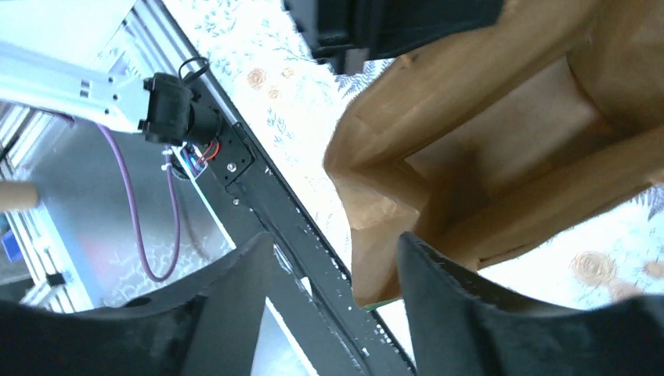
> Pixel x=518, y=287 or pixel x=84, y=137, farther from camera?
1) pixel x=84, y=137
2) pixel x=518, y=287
1
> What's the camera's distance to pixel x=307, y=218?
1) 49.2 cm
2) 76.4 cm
1
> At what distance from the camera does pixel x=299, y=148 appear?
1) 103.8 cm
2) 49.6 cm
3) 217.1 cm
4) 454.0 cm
2
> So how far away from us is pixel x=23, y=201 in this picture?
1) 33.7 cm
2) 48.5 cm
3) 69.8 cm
3
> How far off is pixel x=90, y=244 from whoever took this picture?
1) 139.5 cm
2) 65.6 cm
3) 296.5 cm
2
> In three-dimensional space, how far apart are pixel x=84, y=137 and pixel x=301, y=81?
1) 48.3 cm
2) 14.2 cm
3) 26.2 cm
1
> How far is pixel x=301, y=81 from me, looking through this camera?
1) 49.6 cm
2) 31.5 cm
1
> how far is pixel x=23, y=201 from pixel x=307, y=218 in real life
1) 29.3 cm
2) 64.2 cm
2
